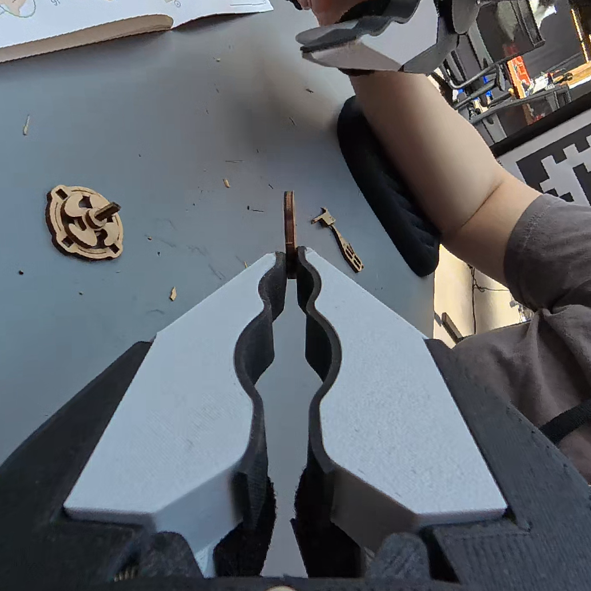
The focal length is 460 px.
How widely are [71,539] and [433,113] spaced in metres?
0.434

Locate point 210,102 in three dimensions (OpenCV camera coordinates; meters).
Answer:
(-0.047, -0.110, 0.263)

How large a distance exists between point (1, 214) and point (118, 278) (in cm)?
4.5

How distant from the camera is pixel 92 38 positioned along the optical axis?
0.651 feet

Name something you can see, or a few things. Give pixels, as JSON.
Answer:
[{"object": "flat wooden ring disc", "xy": [289, 216]}]

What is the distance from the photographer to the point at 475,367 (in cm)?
40.9

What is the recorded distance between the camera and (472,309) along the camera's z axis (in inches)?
135.94

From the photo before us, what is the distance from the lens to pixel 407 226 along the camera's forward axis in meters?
0.429

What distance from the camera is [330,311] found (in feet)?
0.341

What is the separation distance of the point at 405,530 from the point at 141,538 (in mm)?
36

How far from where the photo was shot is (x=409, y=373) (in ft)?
0.286

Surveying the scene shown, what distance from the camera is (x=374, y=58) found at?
0.209 meters

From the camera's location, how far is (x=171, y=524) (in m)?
0.064

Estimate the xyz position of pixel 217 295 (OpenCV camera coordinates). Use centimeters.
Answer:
(-1.8, 0.0, 11.1)
